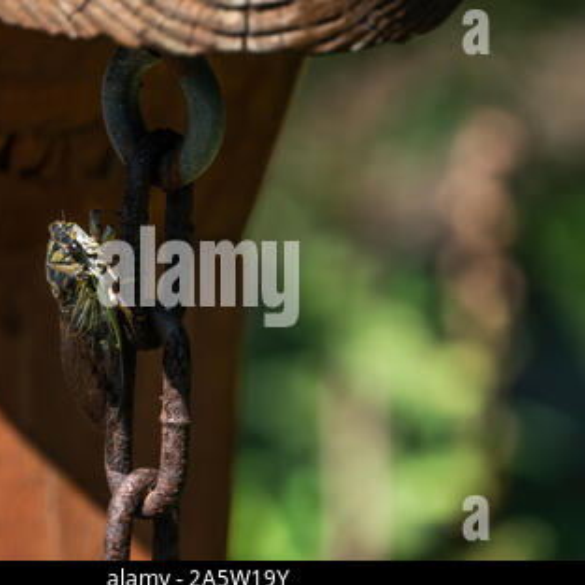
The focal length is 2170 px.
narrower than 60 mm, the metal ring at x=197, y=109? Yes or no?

Yes

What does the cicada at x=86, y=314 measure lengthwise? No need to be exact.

46 mm

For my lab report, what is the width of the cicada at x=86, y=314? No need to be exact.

15 mm

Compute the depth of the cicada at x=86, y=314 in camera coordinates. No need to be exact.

503 mm

